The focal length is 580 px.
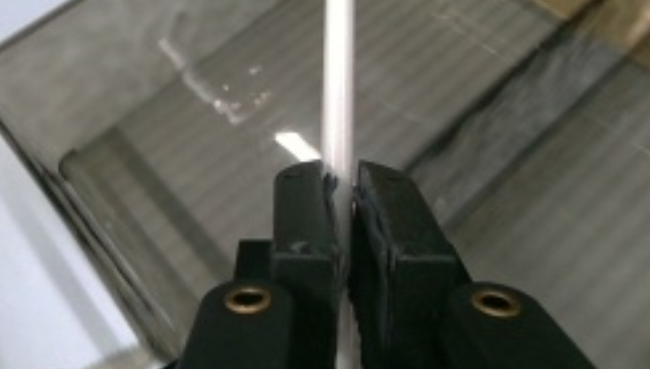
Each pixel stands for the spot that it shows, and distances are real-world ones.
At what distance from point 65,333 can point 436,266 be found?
21.9cm

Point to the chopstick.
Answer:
[335,6]

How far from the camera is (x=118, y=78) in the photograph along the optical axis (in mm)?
276

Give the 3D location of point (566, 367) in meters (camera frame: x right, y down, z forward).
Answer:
(0.024, 0.018, 0.060)

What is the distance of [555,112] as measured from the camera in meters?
0.272

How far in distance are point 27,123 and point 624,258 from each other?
0.864 ft

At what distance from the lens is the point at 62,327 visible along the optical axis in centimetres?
24.6

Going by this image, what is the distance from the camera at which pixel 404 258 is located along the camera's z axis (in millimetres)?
74

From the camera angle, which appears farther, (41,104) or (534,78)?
(41,104)

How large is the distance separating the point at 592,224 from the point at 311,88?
0.142 meters

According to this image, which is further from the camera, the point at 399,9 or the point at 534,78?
the point at 399,9

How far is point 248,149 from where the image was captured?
0.919 ft

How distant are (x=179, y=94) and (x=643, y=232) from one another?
8.82 inches

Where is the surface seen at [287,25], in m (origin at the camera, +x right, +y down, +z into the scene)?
(-0.021, -0.087, 0.313)

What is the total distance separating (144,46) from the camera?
27.5 cm

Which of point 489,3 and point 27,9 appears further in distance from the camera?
point 27,9

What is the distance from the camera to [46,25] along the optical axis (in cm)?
22.9

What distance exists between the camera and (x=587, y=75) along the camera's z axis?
11.14 inches
